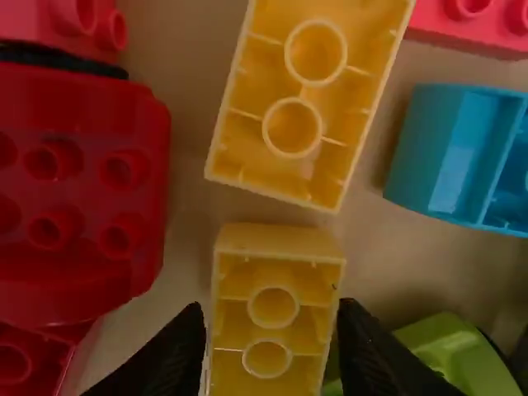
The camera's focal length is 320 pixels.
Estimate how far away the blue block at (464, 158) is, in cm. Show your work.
Actual span ≈ 3.3 cm
Endpoints: (453, 223), (478, 86)
Span in pixels = sqrt((478 - 453)^2 + (223 - 86)^2) = 139 px
Depth = focal length * actual span / span in pixels = 320 * 3.3 / 139 = 7.6 cm
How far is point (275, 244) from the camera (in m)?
0.084
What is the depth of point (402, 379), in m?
0.055
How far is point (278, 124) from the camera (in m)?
0.074
